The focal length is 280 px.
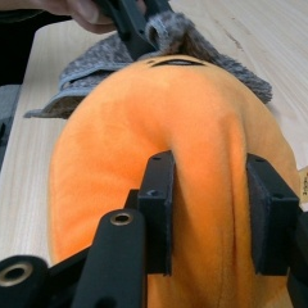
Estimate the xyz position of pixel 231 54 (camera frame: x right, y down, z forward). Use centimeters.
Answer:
(9.2, -11.8, 32.2)

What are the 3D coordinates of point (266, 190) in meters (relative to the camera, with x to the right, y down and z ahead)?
(0.031, 0.010, 0.076)

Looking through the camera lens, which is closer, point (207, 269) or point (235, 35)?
point (207, 269)

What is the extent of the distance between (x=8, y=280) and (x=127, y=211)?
0.094ft

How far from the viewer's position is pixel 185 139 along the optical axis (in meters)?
0.094

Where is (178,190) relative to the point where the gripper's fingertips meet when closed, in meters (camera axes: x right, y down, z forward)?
(-0.011, 0.005, -0.021)

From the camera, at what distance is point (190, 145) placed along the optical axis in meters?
0.092

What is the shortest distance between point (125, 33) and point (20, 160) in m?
0.151

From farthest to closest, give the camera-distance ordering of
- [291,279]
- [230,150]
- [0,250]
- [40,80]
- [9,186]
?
1. [40,80]
2. [9,186]
3. [0,250]
4. [230,150]
5. [291,279]

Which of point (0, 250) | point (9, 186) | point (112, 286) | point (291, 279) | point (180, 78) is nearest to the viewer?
point (112, 286)

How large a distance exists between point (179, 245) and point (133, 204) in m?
0.020

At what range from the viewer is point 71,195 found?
112mm

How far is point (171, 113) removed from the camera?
0.348 feet

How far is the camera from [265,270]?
0.077 m

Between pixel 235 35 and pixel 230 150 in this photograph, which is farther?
pixel 235 35

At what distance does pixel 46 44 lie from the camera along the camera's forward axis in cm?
41.5

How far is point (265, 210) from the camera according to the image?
74mm

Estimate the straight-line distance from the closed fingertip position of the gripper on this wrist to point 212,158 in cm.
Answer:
2.3

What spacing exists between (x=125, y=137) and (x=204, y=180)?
4.4 centimetres

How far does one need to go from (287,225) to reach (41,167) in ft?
0.713

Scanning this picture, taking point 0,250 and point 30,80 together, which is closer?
point 0,250

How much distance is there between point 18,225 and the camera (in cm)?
20.9

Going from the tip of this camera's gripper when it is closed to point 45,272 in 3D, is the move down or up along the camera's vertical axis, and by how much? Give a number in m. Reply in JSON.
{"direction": "down", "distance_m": 0.018}

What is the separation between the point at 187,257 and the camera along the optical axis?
0.085 meters

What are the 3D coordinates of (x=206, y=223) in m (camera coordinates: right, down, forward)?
(0.016, 0.021, 0.085)

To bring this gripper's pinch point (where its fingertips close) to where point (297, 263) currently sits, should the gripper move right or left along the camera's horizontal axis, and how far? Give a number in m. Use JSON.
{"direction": "right", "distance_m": 0.018}
